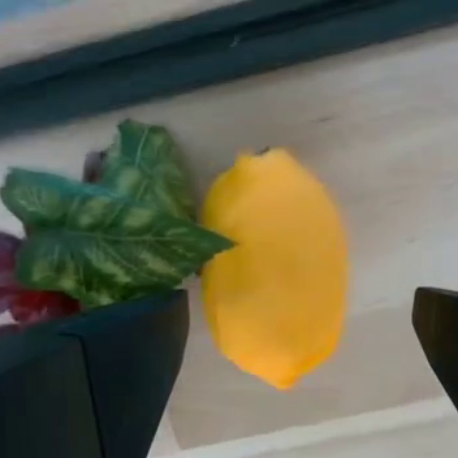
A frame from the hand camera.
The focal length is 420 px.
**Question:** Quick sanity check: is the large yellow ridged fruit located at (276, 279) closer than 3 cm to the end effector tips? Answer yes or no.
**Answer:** yes

